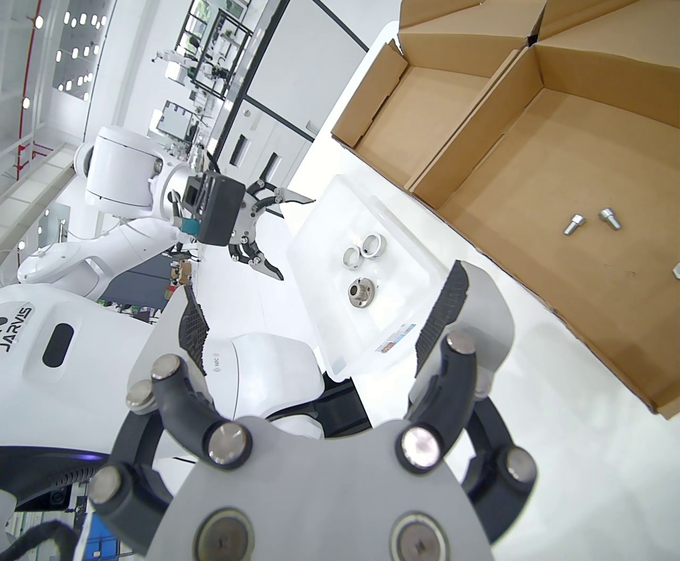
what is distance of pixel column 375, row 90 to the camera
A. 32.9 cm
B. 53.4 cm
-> B
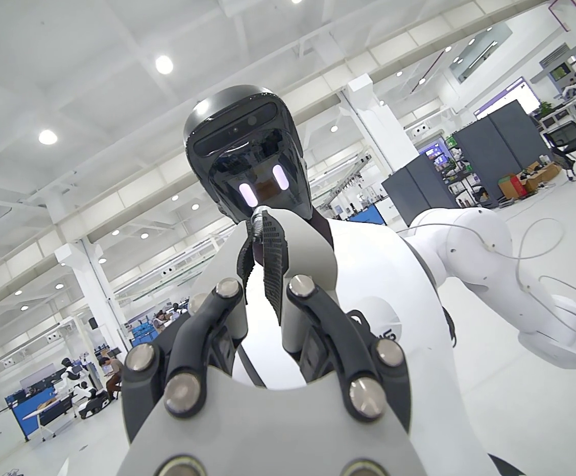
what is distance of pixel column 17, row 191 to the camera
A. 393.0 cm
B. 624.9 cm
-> A
